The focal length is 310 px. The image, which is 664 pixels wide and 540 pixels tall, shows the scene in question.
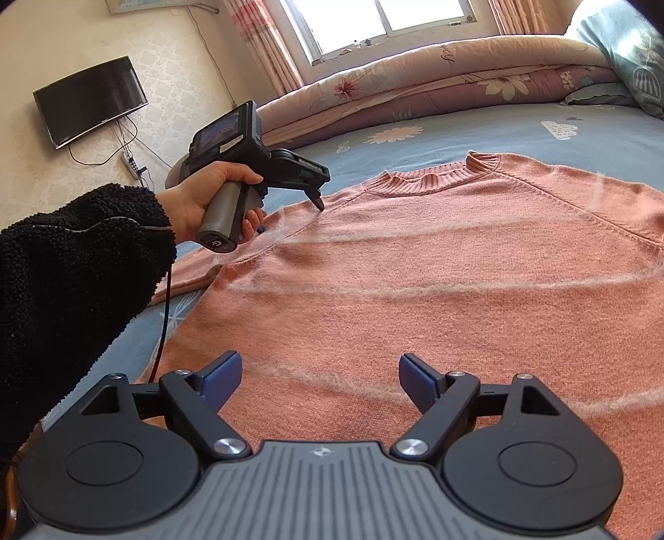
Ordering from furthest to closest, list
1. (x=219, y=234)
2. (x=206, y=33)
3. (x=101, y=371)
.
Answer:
(x=206, y=33)
(x=101, y=371)
(x=219, y=234)

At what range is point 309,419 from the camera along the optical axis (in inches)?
6.84

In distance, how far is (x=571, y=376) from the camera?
0.121 meters

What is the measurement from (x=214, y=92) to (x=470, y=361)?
9.145ft

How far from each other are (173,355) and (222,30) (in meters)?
3.106

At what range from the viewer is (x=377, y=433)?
5.95 inches

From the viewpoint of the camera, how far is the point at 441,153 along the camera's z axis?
1.511 feet

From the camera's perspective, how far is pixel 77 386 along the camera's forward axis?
0.337 metres

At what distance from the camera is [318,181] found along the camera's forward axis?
1.245 feet

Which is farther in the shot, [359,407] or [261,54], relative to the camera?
[261,54]

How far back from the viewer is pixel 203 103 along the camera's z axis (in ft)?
6.793

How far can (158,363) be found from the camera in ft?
0.920

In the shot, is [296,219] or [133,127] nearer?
[296,219]

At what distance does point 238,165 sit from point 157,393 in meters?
0.276

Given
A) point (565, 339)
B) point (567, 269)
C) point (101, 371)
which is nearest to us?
point (565, 339)

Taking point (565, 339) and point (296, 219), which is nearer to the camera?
point (565, 339)

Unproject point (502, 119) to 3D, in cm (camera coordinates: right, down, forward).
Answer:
(39.6, -36.2, 52.2)

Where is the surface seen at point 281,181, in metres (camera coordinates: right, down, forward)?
(-0.048, -0.126, 0.360)

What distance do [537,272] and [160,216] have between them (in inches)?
12.28

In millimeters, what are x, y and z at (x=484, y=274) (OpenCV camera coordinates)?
(121, -8, 208)

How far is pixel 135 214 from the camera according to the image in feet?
0.739

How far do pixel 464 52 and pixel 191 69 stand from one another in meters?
2.273

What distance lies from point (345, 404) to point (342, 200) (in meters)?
0.321
